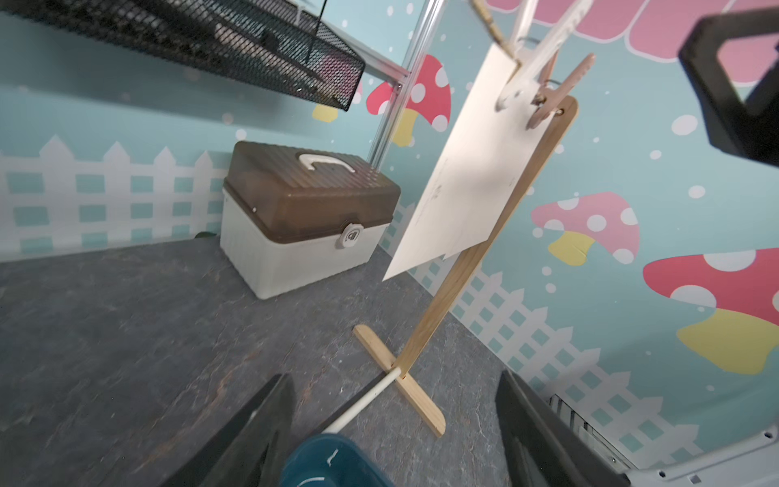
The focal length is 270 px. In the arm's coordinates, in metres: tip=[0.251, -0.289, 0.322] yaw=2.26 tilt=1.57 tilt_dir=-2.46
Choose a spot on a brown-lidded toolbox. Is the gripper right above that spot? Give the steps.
Brown-lidded toolbox: at (309, 203)
Spot straight below the gripper: below the image
Gap right in the image ≈ -0.092 m
Gap up in the image ≈ 0.352 m
Image right, in the arm's axes = (cos(yaw), sin(yaw)) = (cos(2.26), sin(2.26)) = (-0.636, 0.772)
Image up, in the arm's axes = (-sin(yaw), cos(yaw)) = (-0.772, -0.636)
Move = gap right × image right + gap up × image up = -0.092 × (-0.636, 0.772) + 0.352 × (-0.772, -0.636) = (-0.213, -0.295) m
New position = tip + move = (0.251, -0.289) + (-0.213, -0.295) = (0.038, -0.584) m
Length of the move = √((-0.213)² + (-0.295)²) = 0.364 m
Lined up (within 0.02 m)? 0.364 ≥ 0.02, so no
